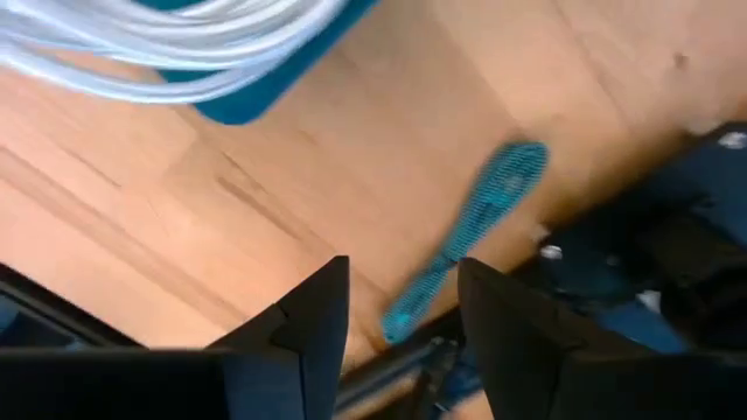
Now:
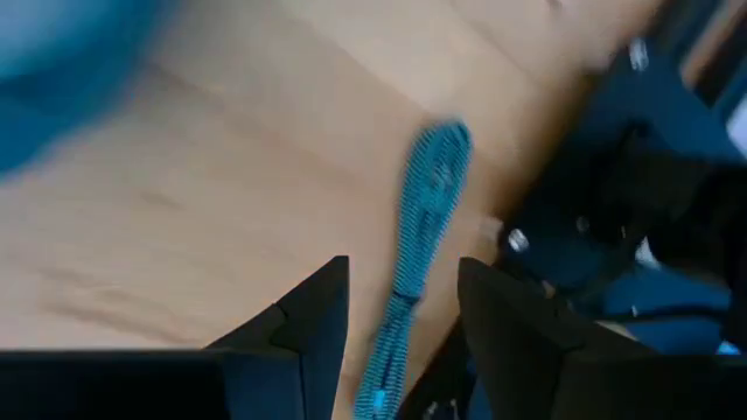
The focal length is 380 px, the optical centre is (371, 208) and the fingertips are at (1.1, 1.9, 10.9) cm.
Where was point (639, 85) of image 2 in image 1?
[723, 163]
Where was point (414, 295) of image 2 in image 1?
[455, 260]
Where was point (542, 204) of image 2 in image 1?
[585, 233]
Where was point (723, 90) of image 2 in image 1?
out of view
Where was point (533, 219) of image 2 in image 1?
[573, 241]
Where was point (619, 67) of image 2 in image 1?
[710, 142]
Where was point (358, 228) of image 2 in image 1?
[431, 198]
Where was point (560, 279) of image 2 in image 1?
[575, 288]
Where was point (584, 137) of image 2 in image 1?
[655, 188]
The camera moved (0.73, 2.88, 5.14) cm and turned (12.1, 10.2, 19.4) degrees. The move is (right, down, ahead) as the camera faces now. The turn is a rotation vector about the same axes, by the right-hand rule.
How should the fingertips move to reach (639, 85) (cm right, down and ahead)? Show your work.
In image 1: (723, 163)
Lens distortion: small
Corrected for the turn = (723, 163) rotated by (-12.1, -10.2, -19.4) degrees = (591, 156)
Shift in y = 156 - 85 = 71 px
Pixels from centre = 156 - 208 = -52 px
Depth = (focal length × move down - pixels from centre × move ahead) / shift = (380 × 2.88 - (-52) × 5.14) / 71 = (1094.4 - (-267.28)) / 71 = 1361.68 / 71 = 19.2 cm
Right of the camera ≈ 13.7 cm
Down from the camera ≈ -6.3 cm
Offset = (right, down, depth) - fingertips = (13.7, -6.3, 19.2) - (1.1, 1.9, 10.9) = (12.6, -8.2, 8.3) cm
Would the fingertips close on that exact spot? no
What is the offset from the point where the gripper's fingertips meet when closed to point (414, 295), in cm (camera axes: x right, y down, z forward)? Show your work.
In image 1: (455, 260)
Lens distortion: small
Corrected for the turn = (455, 260) rotated by (-12.1, -10.2, -19.4) degrees = (416, 321)
Shift in y = 321 - 295 = 26 px
Pixels from centre = 321 - 208 = 113 px
Depth = (focal length × move down - pixels from centre × move ahead) / shift = (380 × 2.88 - 113 × 5.14) / 26 = (1094.4 - 580.82) / 26 = 513.58 / 26 = 19.8 cm
Right of the camera = (x - centre x) × depth / focal length = (414 - 371) × 19.8 / 380 = 2.2 cm
Down from the camera = (y - centre y) × depth / focal length = (295 - 208) × 19.8 / 380 = 4.5 cm
Offset = (right, down, depth) - fingertips = (2.2, 4.5, 19.8) - (1.1, 1.9, 10.9) = (1.1, 2.6, 8.9) cm
Would the fingertips close on that exact spot? no
